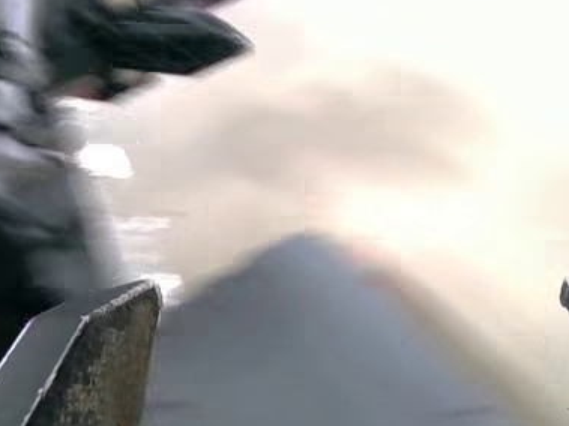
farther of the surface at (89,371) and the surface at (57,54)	The surface at (57,54).
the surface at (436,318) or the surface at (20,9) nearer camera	The surface at (436,318).
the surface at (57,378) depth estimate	0.06 m.
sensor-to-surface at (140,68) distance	0.32 m.
